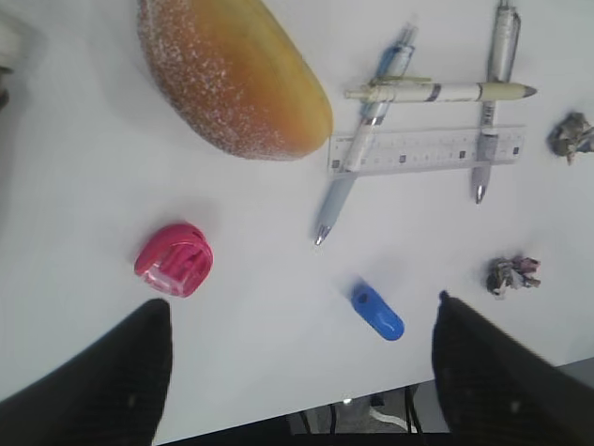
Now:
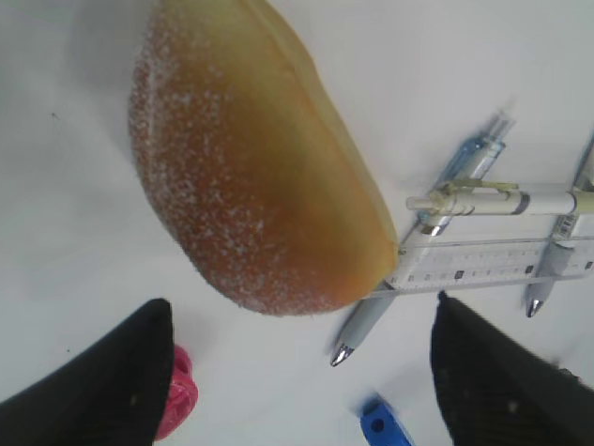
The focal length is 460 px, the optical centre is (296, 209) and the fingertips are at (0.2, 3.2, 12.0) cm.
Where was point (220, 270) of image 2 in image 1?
[203, 106]
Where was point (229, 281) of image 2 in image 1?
[210, 114]
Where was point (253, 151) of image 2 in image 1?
[212, 23]
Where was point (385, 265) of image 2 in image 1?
[321, 117]
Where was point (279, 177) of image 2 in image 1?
[230, 39]
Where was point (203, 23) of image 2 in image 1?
out of view
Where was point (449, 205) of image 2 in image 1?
[375, 93]
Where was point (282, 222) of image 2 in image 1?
[237, 70]
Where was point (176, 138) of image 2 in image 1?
[165, 21]
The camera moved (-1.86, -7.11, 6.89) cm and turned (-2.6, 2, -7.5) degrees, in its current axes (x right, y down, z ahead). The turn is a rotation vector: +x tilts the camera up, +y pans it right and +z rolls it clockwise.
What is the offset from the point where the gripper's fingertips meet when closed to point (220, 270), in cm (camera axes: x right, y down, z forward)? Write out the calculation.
Match in image 1: (203, 106)
Lens distortion: small
With the camera's turn undone = (203, 106) rotated by (2.6, -2, 7.5) degrees = (201, 70)
Parallax in y = 70 - 270 = -200 px
Pixels from centre = 70 - 209 = -139 px
Depth = (focal length × move down - pixels from centre × move ahead) / parallax = (460 × (-7.11) - (-139) × 6.89) / (-200) = (-3270.6 - (-957.71)) / (-200) = -2312.89 / (-200) = 11.6 cm
Right of the camera = (x - centre x) × depth / focal length = (220 - 296) × 11.6 / 460 = -1.9 cm
Down from the camera = (y - centre y) × depth / focal length = (270 - 209) × 11.6 / 460 = 1.5 cm
From the fingertips = (right, down, depth) - fingertips = (-1.9, 1.5, 11.6) - (0.2, 3.2, 12.0) = (-2.1, -1.7, -0.4) cm
Would the fingertips close on that exact spot? maybe
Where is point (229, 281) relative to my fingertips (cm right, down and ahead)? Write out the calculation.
Match in image 1: (210, 114)
Lens distortion: small
With the camera's turn undone = (210, 114) rotated by (2.6, -2, 7.5) degrees = (207, 80)
Parallax in y = 80 - 281 = -201 px
Pixels from centre = 80 - 209 = -129 px
Depth = (focal length × move down - pixels from centre × move ahead) / parallax = (460 × (-7.11) - (-129) × 6.89) / (-201) = (-3270.6 - (-888.81)) / (-201) = -2381.79 / (-201) = 11.8 cm
Right of the camera = (x - centre x) × depth / focal length = (229 - 296) × 11.8 / 460 = -1.7 cm
Down from the camera = (y - centre y) × depth / focal length = (281 - 209) × 11.8 / 460 = 1.8 cm
From the fingertips = (right, down, depth) - fingertips = (-1.7, 1.8, 11.8) - (0.2, 3.2, 12.0) = (-1.9, -1.4, -0.2) cm
Would the fingertips close on that exact spot? maybe
